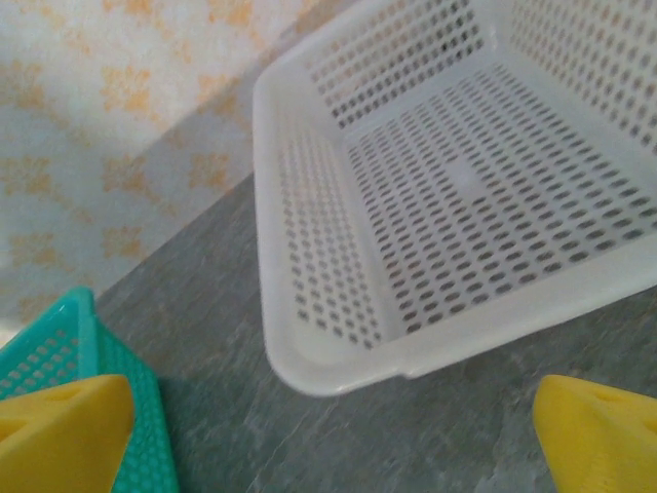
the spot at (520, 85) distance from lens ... 35.8 centimetres.
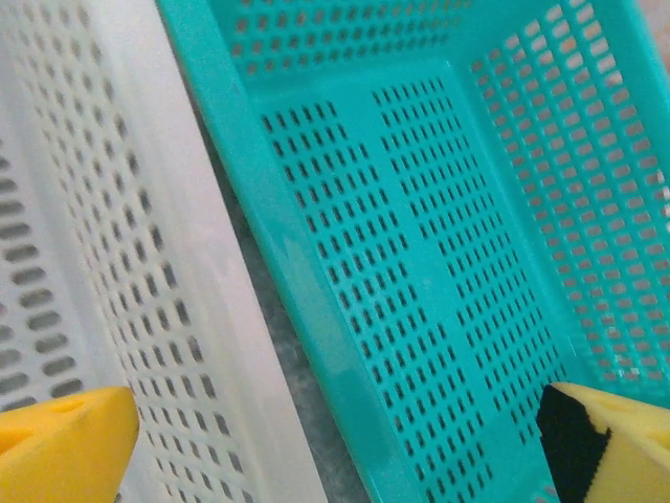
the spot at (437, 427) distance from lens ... 24.0 centimetres.
